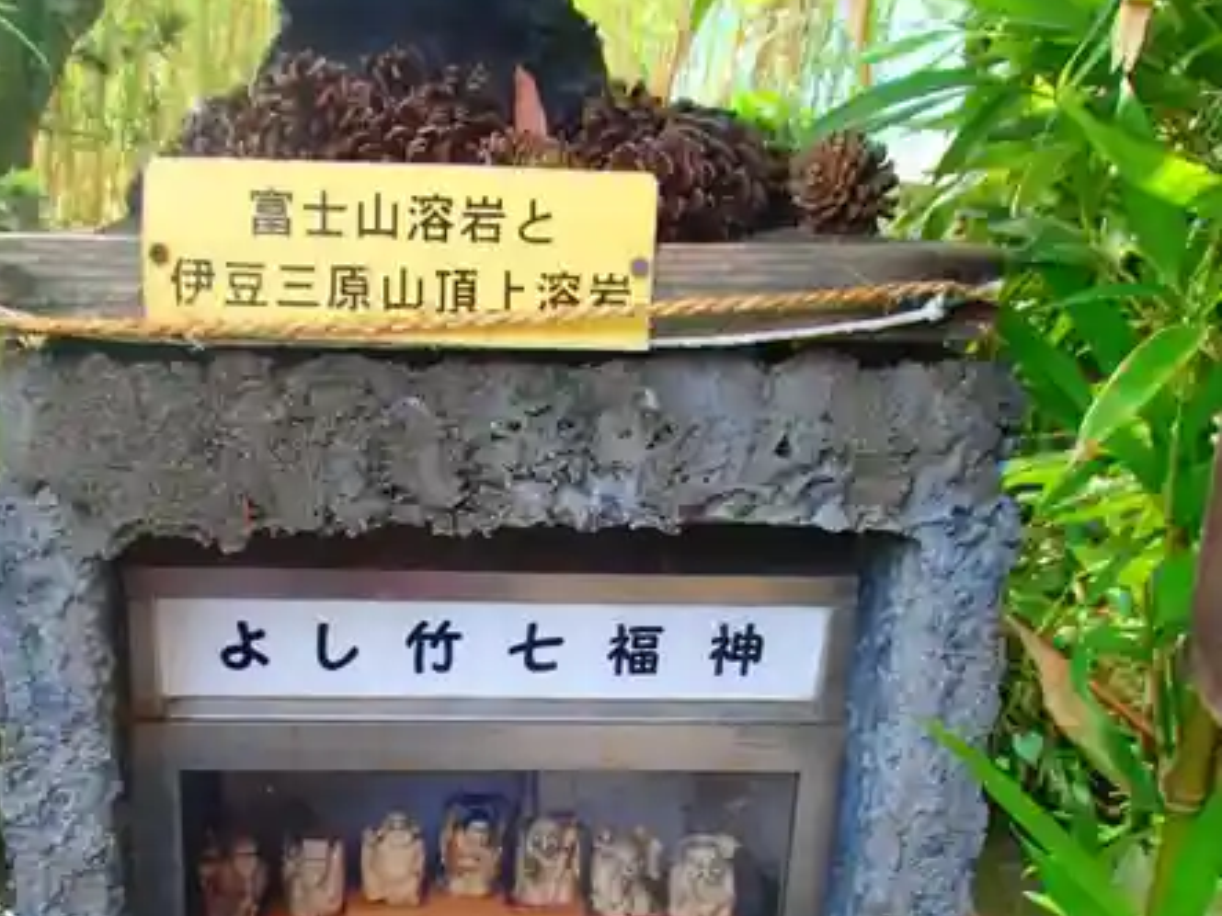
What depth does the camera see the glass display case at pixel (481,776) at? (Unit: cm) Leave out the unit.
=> 124.7
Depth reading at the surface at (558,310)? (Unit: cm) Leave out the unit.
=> 111.2
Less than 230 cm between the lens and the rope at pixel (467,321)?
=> Yep.
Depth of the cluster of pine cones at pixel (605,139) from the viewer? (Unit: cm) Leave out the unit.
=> 115.6
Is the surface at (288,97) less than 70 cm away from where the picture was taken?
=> Nope.
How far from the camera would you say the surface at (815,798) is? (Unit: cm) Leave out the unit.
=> 126.9
